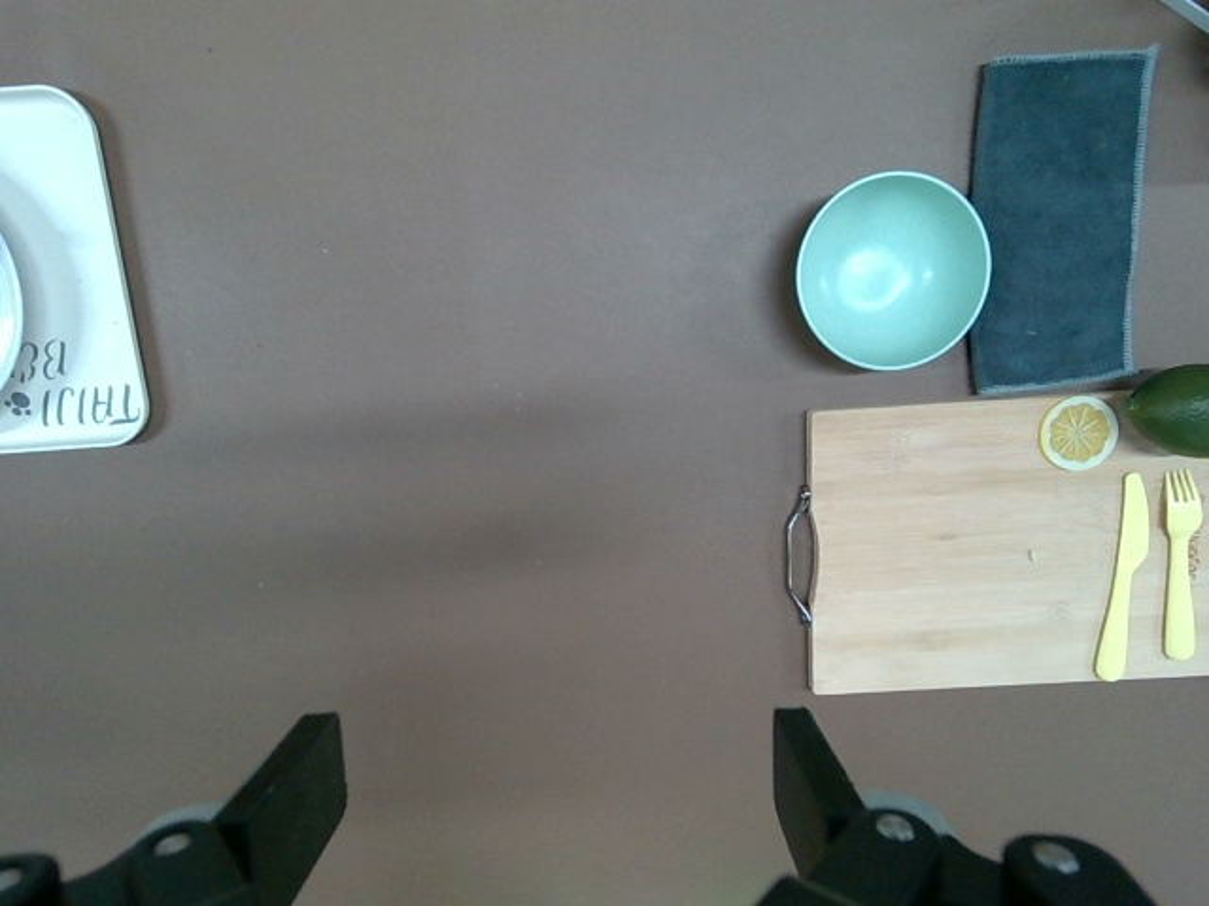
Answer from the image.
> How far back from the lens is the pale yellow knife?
0.570 meters
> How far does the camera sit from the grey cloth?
0.528 meters
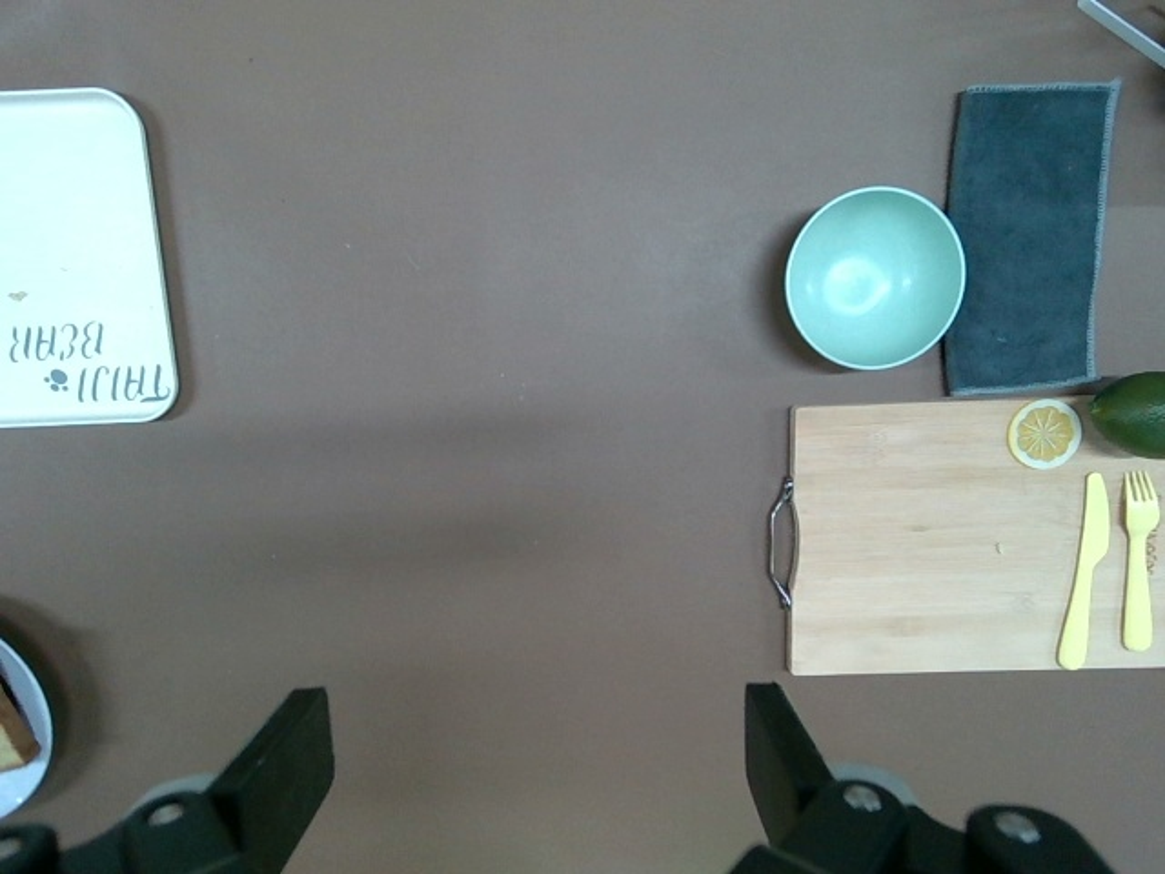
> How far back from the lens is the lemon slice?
0.574 meters
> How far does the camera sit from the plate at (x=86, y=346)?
0.590 meters
